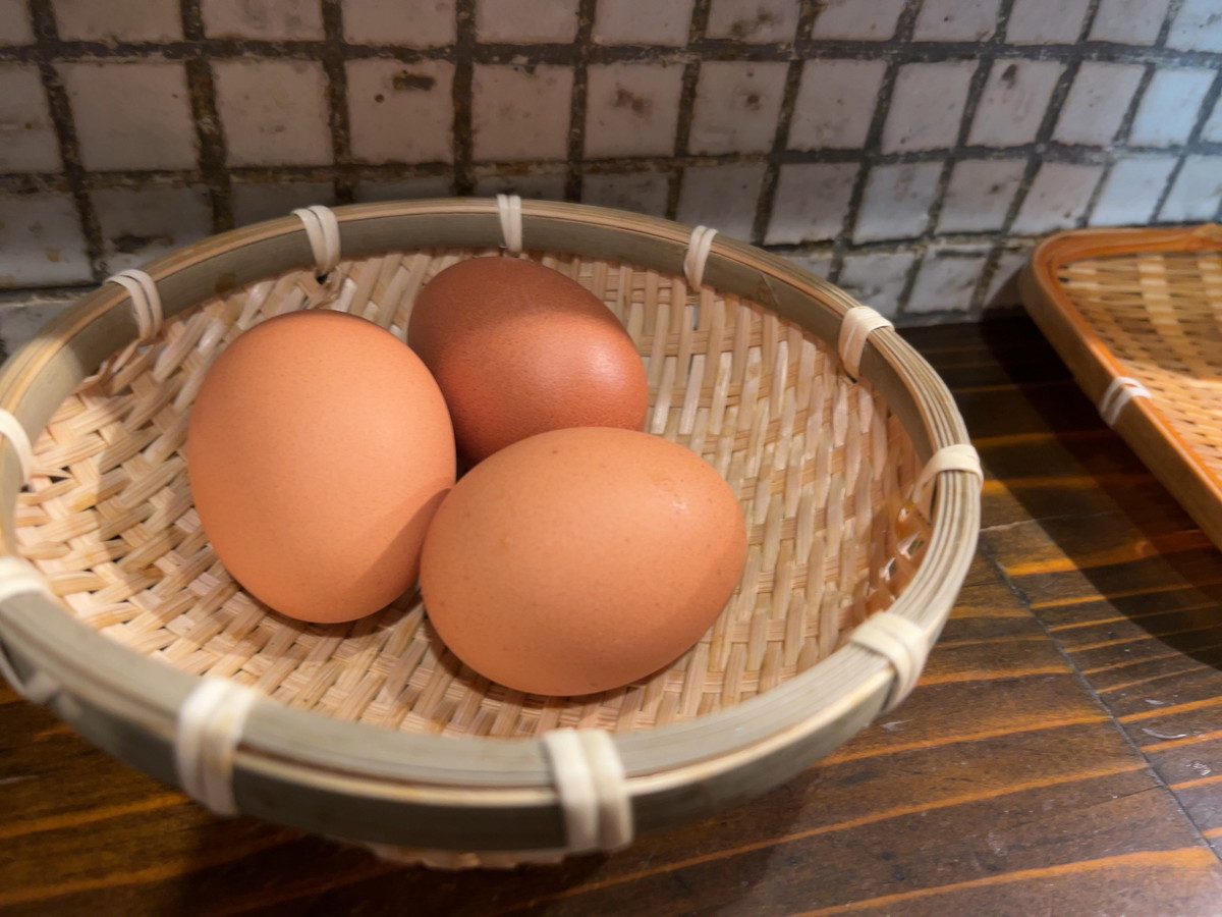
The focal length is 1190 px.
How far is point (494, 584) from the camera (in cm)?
21.3
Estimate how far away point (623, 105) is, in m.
0.291
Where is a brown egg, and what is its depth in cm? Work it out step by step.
Position in the image: (581, 558)
Opposite edges: (426, 603), (740, 515)
Apparent span = sqrt((740 - 426)**2 + (603 - 515)**2) = 326 px
Actual span ~ 6.0 cm
Depth = focal length * actual span / apparent span = 1190 * 6.0 / 326 = 21.9 cm
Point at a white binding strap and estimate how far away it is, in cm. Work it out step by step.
Position in the image: (212, 741)
Opposite edges: (204, 805), (219, 679)
Apparent span = sqrt((219 - 204)**2 + (805 - 679)**2) = 127 px
Actual span ~ 1.8 cm
Depth = focal length * actual span / apparent span = 1190 * 1.8 / 127 = 16.9 cm
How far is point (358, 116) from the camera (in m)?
0.276
